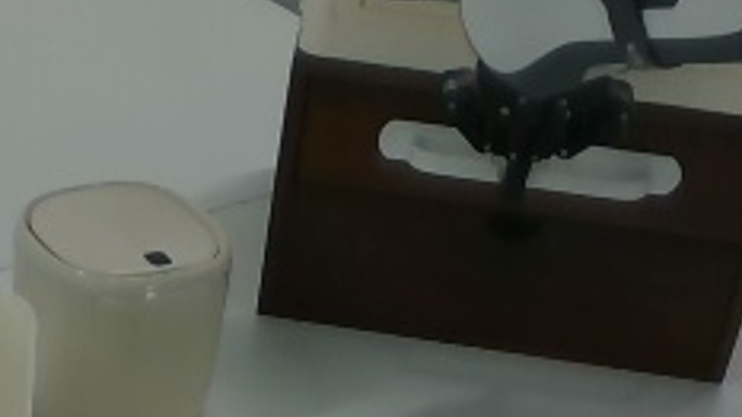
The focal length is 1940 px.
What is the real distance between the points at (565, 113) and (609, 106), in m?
0.034
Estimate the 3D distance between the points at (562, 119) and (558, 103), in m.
0.018
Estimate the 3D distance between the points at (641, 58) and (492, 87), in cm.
30.7
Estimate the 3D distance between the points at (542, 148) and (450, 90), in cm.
7.9
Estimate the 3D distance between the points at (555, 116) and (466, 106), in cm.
5.6
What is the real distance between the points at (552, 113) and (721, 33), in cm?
36.3
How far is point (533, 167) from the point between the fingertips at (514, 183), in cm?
2.7
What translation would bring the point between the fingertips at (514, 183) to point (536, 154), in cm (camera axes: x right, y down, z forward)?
0.7, -1.4, -4.3
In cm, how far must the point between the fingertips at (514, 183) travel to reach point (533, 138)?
4.6
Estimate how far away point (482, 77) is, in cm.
121.8
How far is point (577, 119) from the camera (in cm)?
126.7
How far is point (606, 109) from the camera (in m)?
1.236
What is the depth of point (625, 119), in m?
1.235
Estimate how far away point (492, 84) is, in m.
1.220
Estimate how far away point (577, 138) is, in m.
1.253
